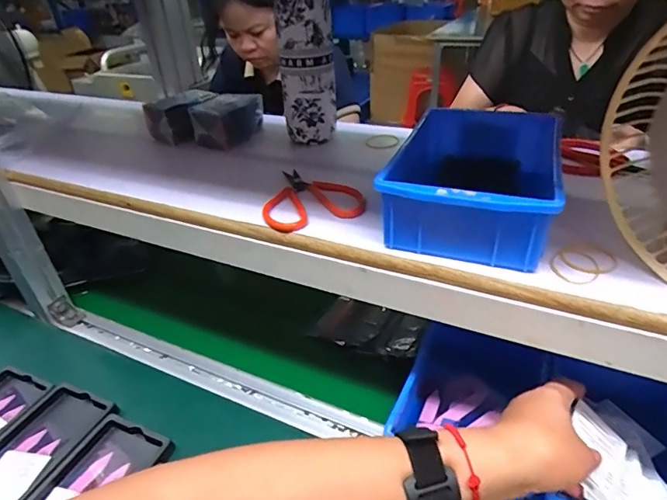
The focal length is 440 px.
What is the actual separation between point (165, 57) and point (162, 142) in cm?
23.4

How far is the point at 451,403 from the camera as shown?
0.489m

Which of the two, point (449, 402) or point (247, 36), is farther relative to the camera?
point (247, 36)

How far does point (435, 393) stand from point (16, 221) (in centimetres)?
55.1

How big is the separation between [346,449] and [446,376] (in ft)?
0.810

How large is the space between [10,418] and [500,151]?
627mm

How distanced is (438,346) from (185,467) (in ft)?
1.014

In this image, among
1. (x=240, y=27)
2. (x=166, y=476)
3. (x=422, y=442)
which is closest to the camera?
(x=166, y=476)

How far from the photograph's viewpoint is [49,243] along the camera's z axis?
2.465 ft

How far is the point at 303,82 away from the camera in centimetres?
51.7

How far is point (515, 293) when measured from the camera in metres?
0.327

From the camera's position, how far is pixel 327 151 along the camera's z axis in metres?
0.589

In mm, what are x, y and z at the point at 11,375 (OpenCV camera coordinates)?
(-406, 158, 559)

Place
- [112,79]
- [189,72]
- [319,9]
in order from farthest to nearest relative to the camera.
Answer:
[112,79]
[189,72]
[319,9]

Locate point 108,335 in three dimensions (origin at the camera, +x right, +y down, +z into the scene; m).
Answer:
(-0.318, 0.121, 0.627)

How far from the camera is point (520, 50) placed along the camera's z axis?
34.86 inches

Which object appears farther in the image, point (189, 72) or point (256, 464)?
point (189, 72)

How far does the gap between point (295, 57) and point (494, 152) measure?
24.5cm

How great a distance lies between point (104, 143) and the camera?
0.723 m

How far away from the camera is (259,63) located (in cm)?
103.5

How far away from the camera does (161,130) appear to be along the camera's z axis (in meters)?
0.584

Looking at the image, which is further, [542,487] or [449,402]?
[449,402]

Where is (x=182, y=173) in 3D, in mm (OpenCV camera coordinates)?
(-211, -106, 618)
